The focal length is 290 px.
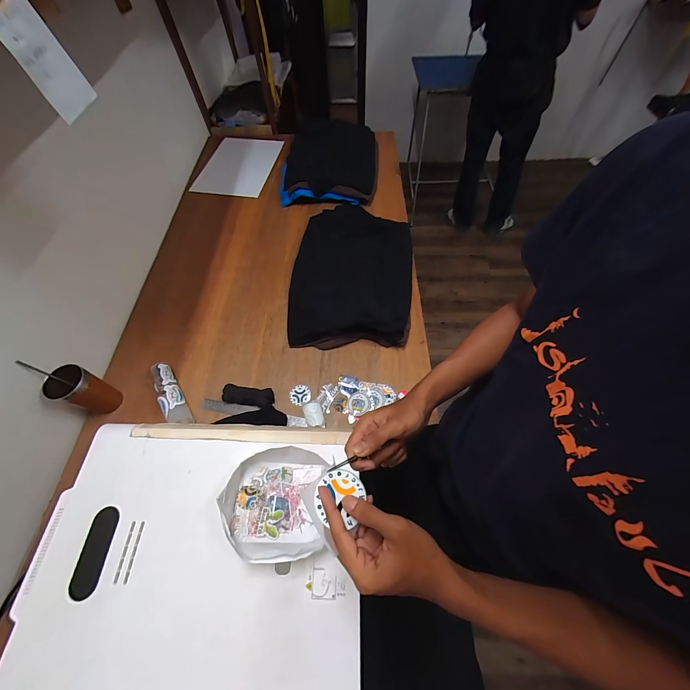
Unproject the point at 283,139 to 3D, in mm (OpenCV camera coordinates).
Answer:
(-287, -963, 1381)

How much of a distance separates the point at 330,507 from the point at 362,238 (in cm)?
85.2

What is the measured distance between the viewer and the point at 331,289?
2.983 ft

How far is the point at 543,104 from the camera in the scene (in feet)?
5.780

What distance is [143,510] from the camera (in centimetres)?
49.8

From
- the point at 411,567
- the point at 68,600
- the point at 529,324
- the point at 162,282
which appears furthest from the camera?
the point at 162,282

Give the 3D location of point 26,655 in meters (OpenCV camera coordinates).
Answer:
(-0.445, 0.434, 0.412)

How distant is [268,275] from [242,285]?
0.299 ft

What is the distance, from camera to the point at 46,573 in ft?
1.503

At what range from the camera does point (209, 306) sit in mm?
921

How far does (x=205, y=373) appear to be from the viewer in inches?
32.03

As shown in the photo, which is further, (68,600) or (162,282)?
(162,282)

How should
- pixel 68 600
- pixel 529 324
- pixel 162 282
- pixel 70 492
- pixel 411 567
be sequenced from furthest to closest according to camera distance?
pixel 162 282
pixel 70 492
pixel 68 600
pixel 529 324
pixel 411 567

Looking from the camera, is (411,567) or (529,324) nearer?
(411,567)

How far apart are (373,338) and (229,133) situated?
1.265 metres

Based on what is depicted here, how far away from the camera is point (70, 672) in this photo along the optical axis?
405mm

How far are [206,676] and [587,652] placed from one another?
1.530 feet

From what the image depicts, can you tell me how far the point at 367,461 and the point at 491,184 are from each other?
2.552 metres

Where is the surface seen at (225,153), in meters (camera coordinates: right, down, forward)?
(-0.578, -0.925, 1.417)

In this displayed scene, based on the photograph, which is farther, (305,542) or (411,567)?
(305,542)

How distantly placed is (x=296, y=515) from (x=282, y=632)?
14.9cm

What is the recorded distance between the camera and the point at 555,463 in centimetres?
27.5

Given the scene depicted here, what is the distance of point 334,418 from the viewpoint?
0.747 m
